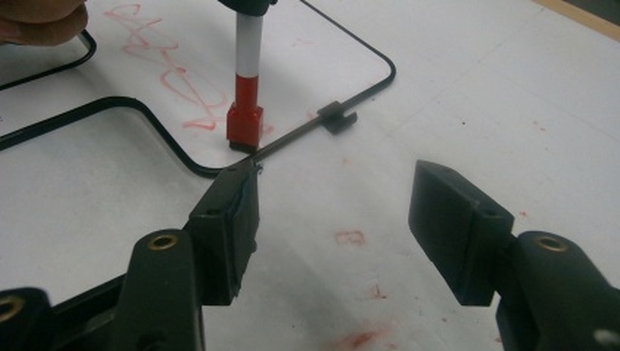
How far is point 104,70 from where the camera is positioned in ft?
0.629

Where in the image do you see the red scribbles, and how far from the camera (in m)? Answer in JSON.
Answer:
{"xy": [182, 88], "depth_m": 0.191}

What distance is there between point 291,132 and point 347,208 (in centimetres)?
5.4

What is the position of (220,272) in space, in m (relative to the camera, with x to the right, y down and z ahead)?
(-0.020, 0.022, 0.073)

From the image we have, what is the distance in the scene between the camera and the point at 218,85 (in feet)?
0.644

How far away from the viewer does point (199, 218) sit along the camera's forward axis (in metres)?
0.070

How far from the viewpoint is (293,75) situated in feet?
0.693

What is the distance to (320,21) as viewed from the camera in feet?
0.834

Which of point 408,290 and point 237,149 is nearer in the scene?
point 408,290

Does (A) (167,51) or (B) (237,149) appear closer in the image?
(B) (237,149)

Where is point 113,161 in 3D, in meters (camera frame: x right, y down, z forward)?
(-0.099, -0.007, 0.160)

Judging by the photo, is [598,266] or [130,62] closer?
[598,266]

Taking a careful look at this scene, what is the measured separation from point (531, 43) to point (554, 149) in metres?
0.132

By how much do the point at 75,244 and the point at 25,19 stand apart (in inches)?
4.06

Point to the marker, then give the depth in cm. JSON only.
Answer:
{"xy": [246, 81], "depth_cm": 14.5}

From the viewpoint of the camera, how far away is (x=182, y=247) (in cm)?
6.5

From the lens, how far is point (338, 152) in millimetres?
182

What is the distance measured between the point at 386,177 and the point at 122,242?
0.436ft

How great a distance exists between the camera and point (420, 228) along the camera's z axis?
3.82 inches
